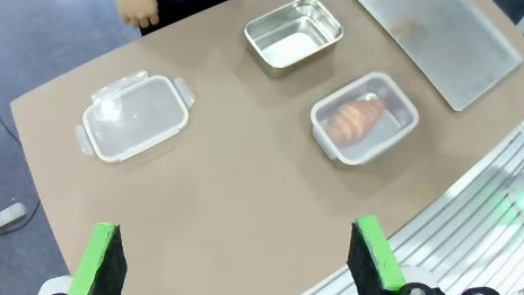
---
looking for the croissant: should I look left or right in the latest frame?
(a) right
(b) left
a
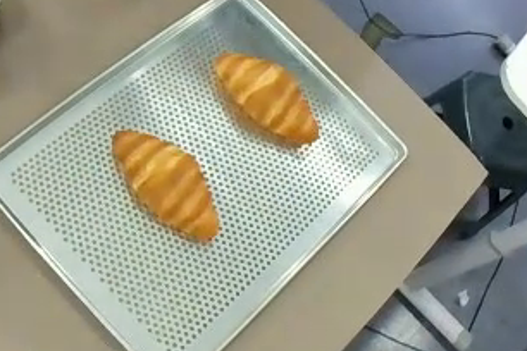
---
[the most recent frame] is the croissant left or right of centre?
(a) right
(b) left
b
